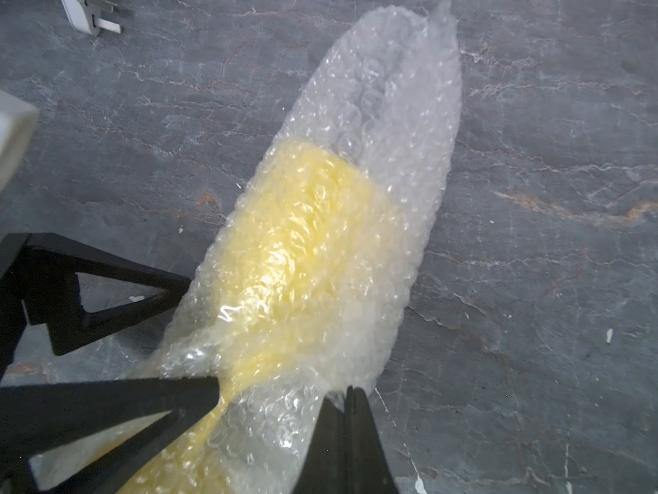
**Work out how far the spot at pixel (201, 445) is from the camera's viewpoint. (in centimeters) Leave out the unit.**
12.4

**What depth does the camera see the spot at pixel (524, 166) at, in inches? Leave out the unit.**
8.0

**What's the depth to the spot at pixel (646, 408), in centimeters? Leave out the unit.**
16.0

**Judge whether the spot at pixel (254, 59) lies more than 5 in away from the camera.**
yes

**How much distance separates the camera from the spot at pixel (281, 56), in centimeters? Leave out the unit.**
24.7

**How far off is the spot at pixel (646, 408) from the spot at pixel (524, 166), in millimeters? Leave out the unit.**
163

